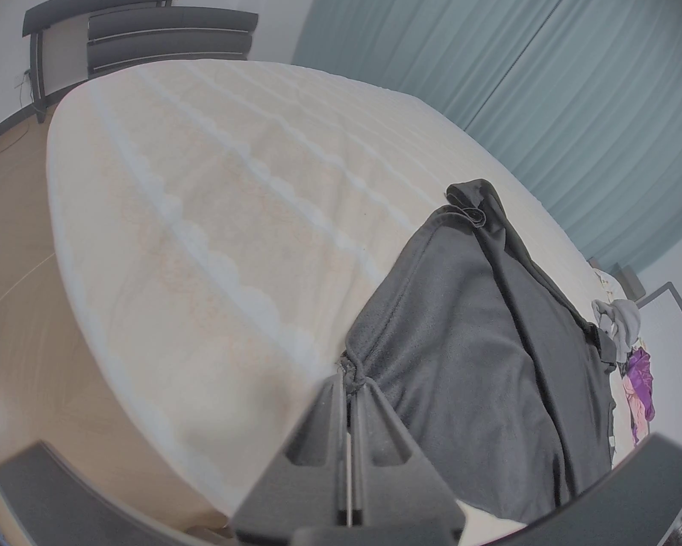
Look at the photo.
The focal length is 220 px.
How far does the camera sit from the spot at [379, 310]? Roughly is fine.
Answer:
approx. 5 in
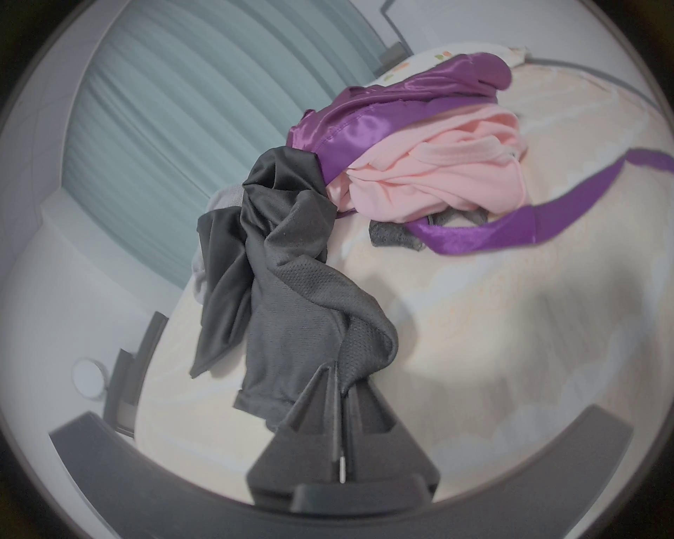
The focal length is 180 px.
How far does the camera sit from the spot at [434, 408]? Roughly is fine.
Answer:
approx. 2 in
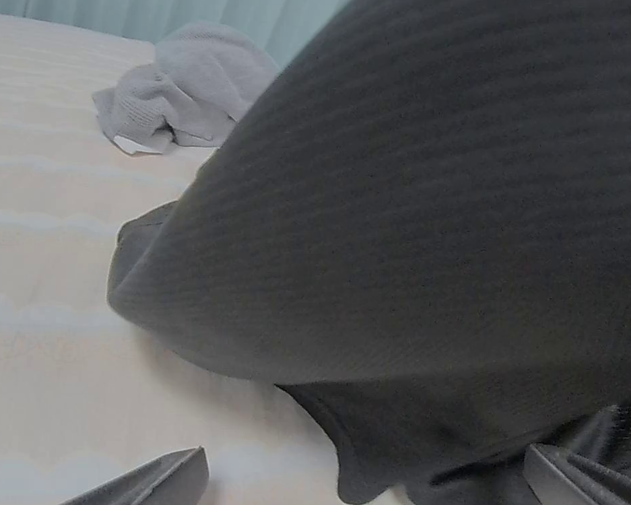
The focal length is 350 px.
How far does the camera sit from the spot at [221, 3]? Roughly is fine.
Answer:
approx. 48 in
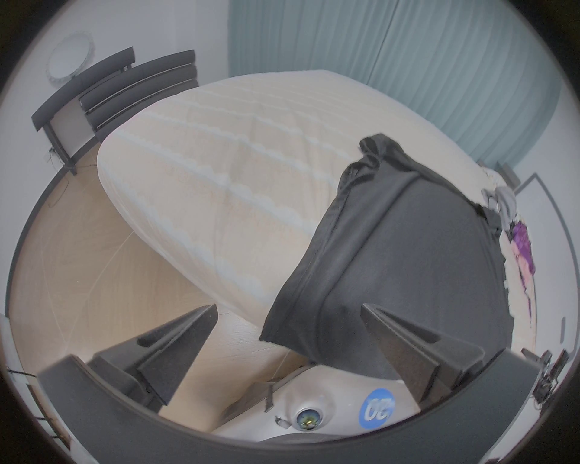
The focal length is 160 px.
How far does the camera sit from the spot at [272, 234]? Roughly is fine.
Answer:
approx. 6 in
